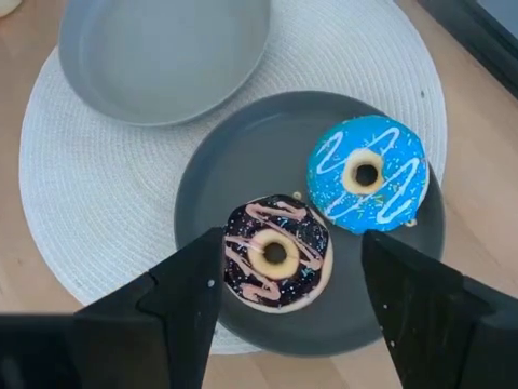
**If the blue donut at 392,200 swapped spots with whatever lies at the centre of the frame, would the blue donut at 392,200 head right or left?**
Left

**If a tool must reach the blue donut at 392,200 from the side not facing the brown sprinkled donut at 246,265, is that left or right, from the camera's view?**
Right

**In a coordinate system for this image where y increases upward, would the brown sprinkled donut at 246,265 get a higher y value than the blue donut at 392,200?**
No

